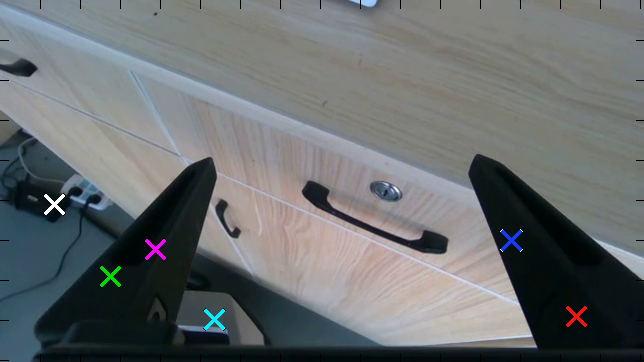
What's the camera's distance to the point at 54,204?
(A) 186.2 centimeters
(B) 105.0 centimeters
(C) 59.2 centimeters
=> (B) 105.0 centimeters
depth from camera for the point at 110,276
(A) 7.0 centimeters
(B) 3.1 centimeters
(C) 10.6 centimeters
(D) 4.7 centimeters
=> (A) 7.0 centimeters
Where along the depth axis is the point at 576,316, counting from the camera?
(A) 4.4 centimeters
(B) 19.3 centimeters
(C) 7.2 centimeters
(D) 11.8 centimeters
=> (C) 7.2 centimeters
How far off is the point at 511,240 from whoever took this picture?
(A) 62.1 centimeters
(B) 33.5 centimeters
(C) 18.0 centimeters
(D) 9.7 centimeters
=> (D) 9.7 centimeters
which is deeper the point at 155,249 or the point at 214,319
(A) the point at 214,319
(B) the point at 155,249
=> (A) the point at 214,319
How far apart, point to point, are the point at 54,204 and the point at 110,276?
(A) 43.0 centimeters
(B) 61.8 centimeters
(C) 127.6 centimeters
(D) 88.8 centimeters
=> (C) 127.6 centimeters
